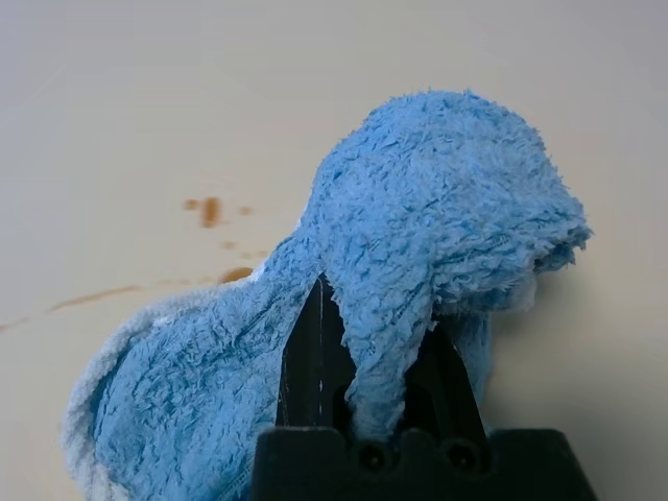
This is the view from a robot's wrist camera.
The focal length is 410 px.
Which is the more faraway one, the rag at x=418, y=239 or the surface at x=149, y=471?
surface at x=149, y=471
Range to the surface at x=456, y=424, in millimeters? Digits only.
71
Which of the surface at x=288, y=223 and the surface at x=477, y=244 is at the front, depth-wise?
surface at x=477, y=244
